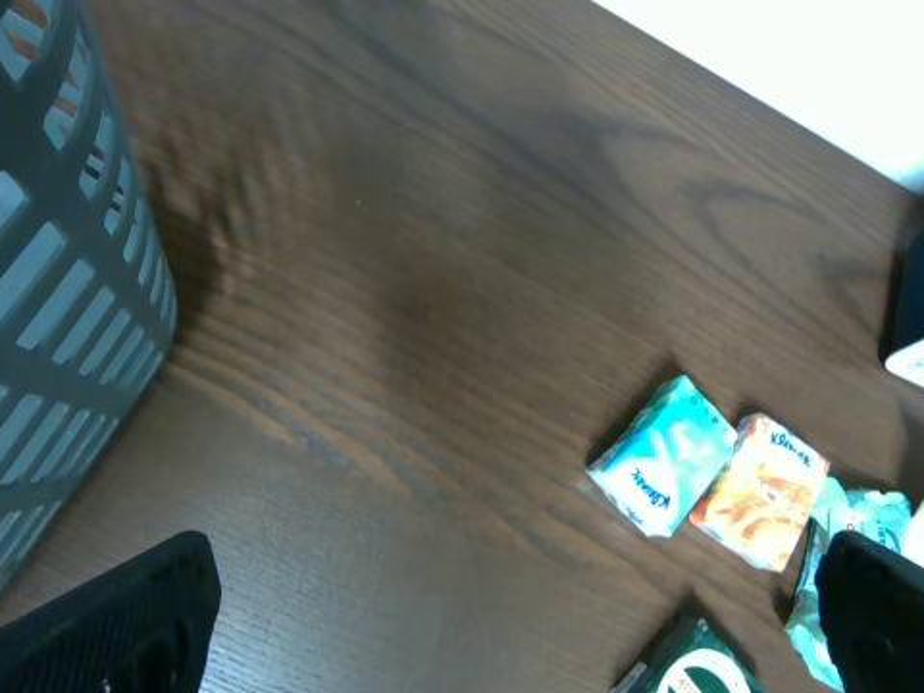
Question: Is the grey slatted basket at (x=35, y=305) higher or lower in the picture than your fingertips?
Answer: higher

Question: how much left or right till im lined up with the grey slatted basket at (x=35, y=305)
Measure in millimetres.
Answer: 126 millimetres left

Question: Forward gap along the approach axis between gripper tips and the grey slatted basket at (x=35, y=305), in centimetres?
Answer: 8.2 centimetres

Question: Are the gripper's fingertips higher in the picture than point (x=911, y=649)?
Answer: yes

